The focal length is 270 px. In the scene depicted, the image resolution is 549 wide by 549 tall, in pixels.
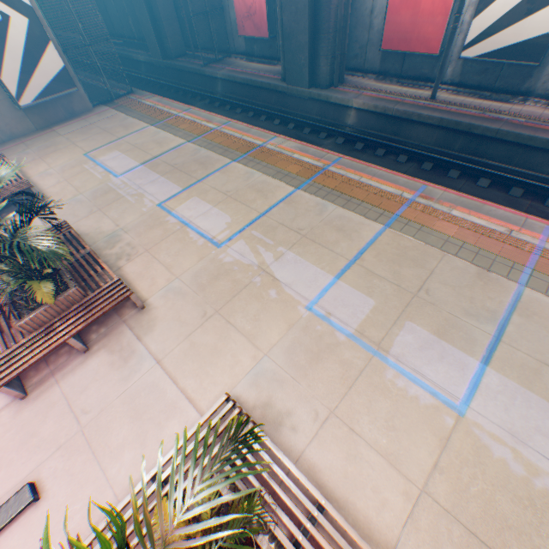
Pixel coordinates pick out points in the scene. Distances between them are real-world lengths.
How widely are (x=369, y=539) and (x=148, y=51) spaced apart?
32.0 metres

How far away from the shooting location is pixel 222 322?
5777 mm

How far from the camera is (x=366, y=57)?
13758 mm

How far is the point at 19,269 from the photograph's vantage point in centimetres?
529

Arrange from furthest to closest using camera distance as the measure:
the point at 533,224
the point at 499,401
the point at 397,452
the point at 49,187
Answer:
the point at 49,187 > the point at 533,224 > the point at 499,401 > the point at 397,452

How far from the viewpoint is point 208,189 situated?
29.7 feet

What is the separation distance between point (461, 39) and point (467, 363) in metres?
13.3

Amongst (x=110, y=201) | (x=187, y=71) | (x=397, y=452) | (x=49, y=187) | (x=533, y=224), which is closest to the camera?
(x=397, y=452)

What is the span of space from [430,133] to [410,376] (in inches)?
428

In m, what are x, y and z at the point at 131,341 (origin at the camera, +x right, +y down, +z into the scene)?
(-2.96, 1.40, 5.70)

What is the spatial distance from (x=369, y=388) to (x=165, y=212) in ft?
24.1

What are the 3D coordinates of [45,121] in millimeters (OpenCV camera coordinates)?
(-11568, -7748, 13891)

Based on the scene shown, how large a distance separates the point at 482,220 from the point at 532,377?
404 centimetres

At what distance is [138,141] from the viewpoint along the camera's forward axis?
11961mm

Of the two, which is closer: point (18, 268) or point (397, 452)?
point (397, 452)

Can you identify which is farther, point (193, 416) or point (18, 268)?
point (18, 268)

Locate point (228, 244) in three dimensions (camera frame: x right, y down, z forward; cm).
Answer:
(-122, -81, 729)

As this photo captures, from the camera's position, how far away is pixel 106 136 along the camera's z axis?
41.3 feet

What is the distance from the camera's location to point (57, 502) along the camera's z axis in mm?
4090

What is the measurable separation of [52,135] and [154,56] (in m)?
12.8

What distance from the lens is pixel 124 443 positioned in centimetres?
450

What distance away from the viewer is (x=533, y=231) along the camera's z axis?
6.63 metres

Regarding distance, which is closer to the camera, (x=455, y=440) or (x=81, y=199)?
(x=455, y=440)
